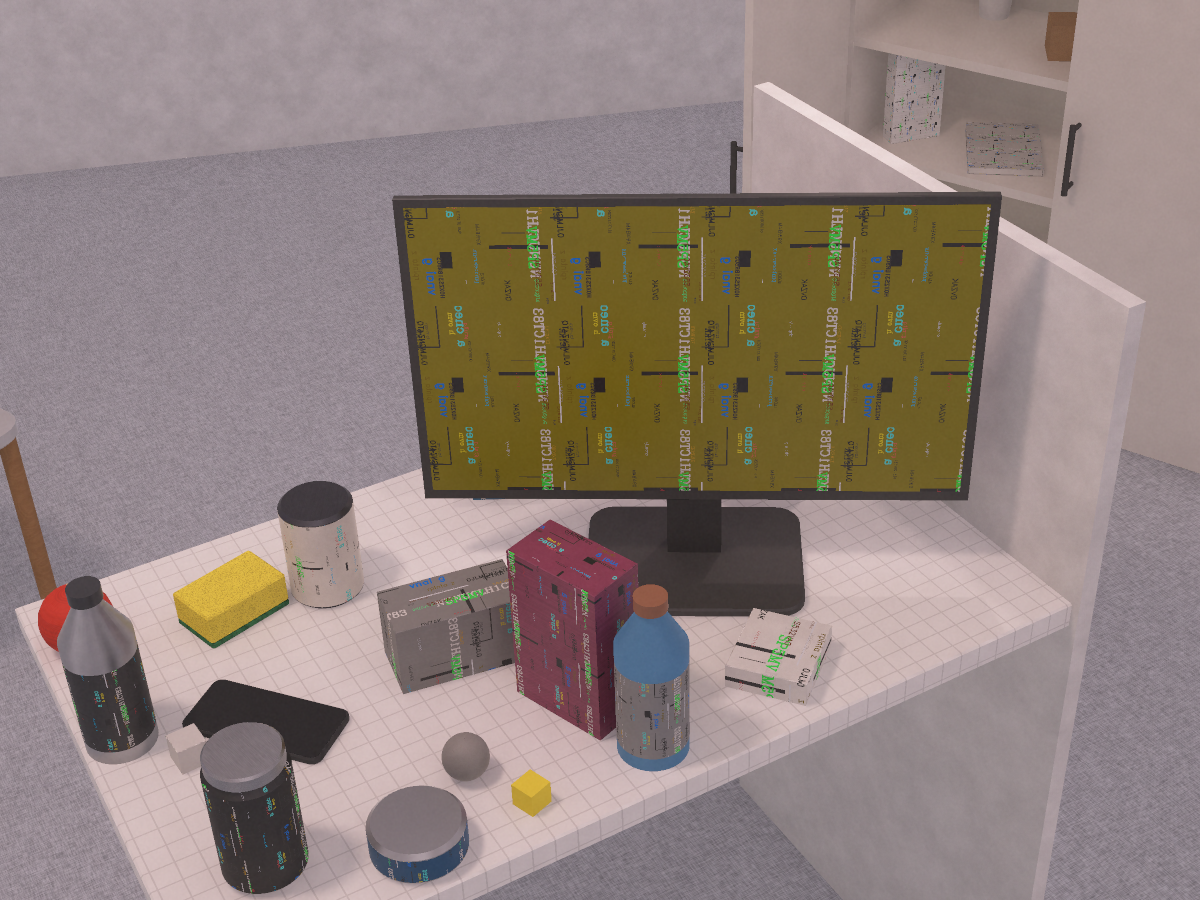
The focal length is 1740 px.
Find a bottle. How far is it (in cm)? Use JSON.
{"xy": [652, 684], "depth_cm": 148.3}
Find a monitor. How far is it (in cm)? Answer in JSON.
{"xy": [698, 364], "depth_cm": 163.8}
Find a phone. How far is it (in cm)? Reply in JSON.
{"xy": [275, 709], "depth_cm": 161.1}
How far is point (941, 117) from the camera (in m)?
3.341
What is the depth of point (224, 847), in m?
1.413
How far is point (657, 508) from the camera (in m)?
1.843
